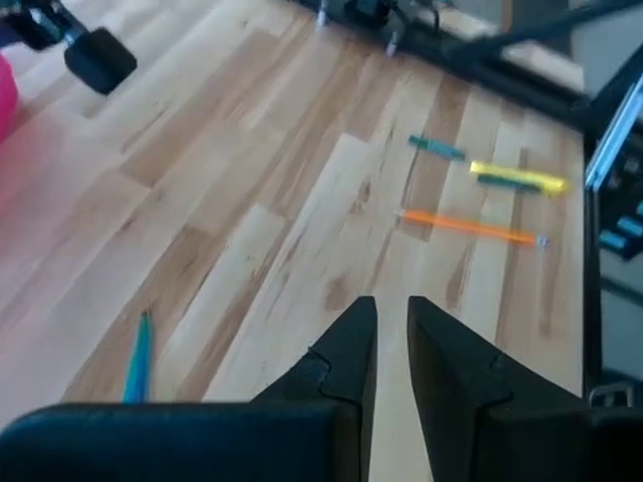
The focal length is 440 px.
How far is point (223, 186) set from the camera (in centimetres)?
43.5

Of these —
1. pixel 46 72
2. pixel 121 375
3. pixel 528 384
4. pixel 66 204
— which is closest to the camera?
pixel 528 384

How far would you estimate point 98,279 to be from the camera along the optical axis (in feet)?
1.191

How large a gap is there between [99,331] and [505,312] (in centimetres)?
36.3

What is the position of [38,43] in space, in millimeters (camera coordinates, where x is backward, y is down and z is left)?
(-336, -146, 208)

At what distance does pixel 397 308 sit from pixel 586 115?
0.440 metres

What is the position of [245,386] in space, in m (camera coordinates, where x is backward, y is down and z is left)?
(-0.340, 0.113, 0.058)

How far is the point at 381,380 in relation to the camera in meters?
0.362

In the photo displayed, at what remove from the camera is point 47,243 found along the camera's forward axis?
0.371 meters

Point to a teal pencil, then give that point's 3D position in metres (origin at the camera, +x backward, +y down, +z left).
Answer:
(137, 360), at (-0.334, 0.090, 0.137)

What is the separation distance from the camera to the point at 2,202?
38.2cm

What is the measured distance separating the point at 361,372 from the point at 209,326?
311 millimetres

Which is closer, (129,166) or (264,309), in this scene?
(264,309)

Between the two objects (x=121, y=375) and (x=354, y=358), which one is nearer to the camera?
(x=354, y=358)

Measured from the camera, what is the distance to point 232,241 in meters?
0.405

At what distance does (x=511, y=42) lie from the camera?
21.93 inches

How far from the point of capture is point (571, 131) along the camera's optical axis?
609 mm

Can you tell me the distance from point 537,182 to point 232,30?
43.4cm
